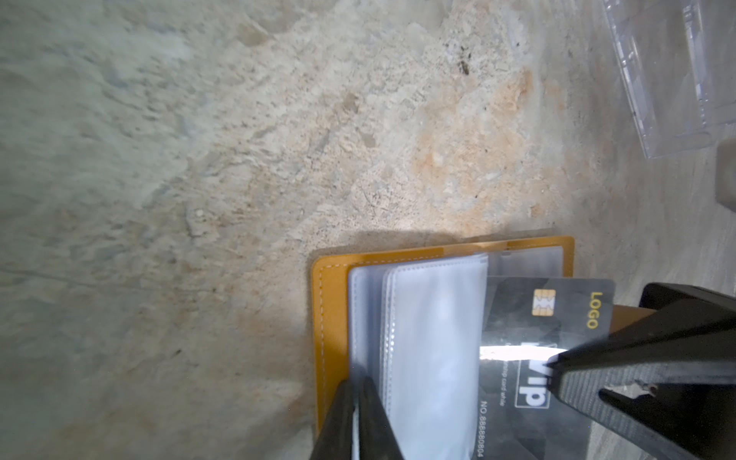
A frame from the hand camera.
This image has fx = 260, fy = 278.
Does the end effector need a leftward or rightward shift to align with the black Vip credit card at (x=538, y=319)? right
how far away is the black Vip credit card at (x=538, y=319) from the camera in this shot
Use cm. 11.7 cm
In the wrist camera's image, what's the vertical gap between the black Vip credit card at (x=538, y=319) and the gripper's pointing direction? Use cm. up: 0.6 cm
